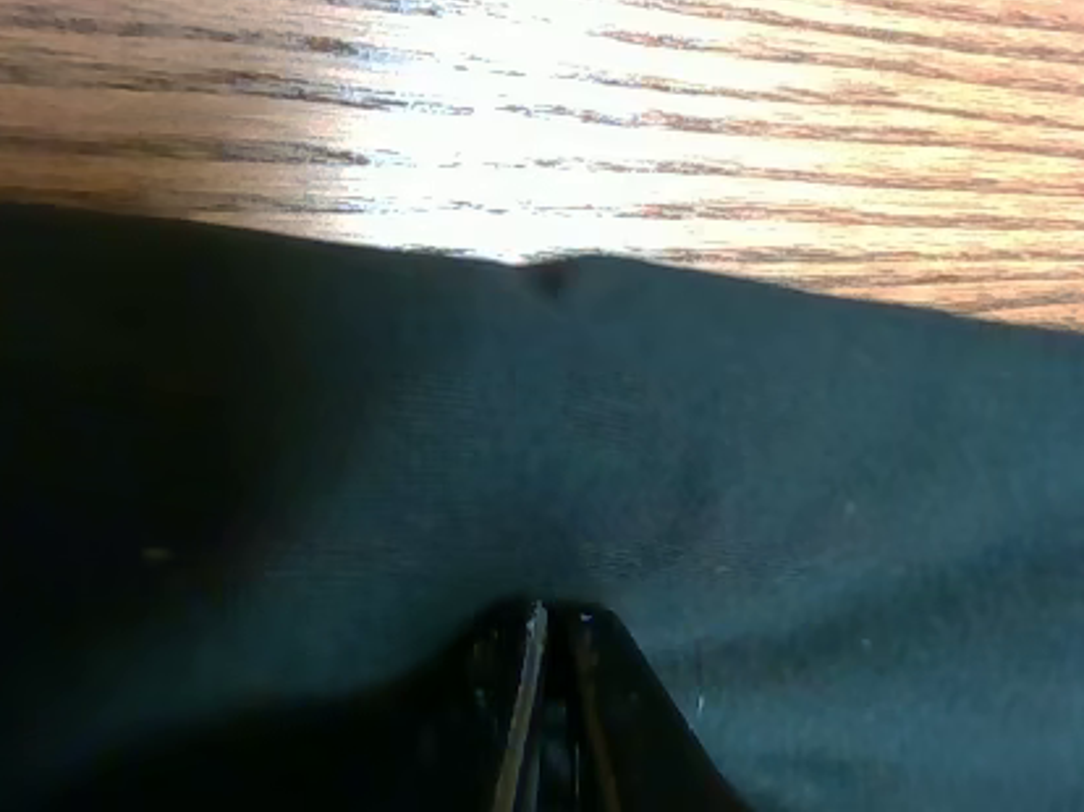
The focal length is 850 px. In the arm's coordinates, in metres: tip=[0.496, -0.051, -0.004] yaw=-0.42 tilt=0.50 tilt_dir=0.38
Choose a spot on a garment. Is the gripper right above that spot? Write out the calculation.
Garment: pixel (153, 462)
Going straight down, the gripper lands at: (552, 643)
Gap right in the image ~ -0.040 m
Gap up in the image ~ 0.024 m
Image right, in the arm's axes = (cos(yaw), sin(yaw)) = (cos(-0.42), sin(-0.42)) = (0.913, -0.408)
Image up, in the arm's axes = (-sin(yaw), cos(yaw)) = (0.408, 0.913)
Move = gap right * image right + gap up * image up = -0.040 * (0.913, -0.408) + 0.024 * (0.408, 0.913) = (-0.027, 0.038) m
Goal = tip + move = (0.496, -0.051) + (-0.027, 0.038) = (0.469, -0.013) m
Distance to move = sqrt((-0.027)**2 + 0.038**2) = 0.047 m
Lined up (within 0.02 m)? 0.047 >= 0.02, so no
